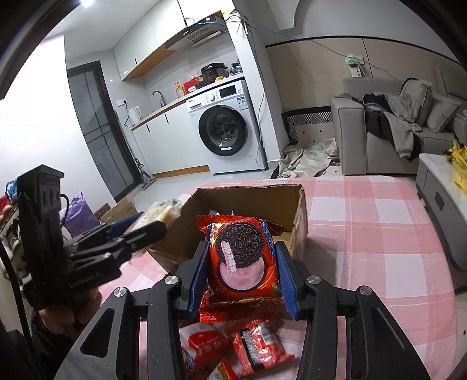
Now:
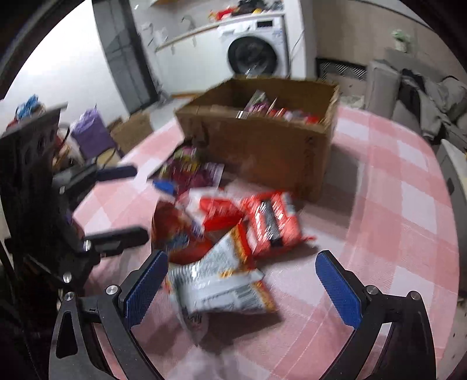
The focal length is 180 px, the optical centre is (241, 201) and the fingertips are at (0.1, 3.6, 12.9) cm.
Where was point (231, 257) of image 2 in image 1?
out of view
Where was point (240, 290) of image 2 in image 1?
out of view
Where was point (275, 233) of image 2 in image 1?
[256, 359]
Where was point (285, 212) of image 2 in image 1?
[262, 341]
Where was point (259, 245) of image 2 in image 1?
[244, 370]
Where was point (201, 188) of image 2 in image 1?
[188, 325]
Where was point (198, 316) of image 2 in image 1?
out of view
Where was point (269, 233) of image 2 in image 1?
[251, 359]
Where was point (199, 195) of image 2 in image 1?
[187, 333]
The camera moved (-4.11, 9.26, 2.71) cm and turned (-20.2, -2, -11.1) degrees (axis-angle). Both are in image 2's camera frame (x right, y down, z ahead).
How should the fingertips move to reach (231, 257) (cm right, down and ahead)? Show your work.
Same point in image 1: out of view, so can't triangulate
Estimated depth: about 14.8 cm
Right of the camera: about -0.9 cm
Down from the camera: about 4.8 cm
From the fingertips = (right, down, depth) - fingertips = (-0.9, 4.8, 14.8) - (0.1, 3.6, 12.9) = (-1.0, 1.2, 1.9) cm
Is that point where the fingertips would close? no
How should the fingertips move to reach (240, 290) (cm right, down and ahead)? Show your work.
Same point in image 1: out of view, so can't triangulate
Estimated depth: about 13.0 cm
Right of the camera: about -0.1 cm
Down from the camera: about 7.0 cm
From the fingertips = (right, down, depth) - fingertips = (-0.1, 7.0, 13.0) - (0.1, 3.6, 12.9) = (-0.2, 3.4, 0.1) cm
Is that point where the fingertips would close? no
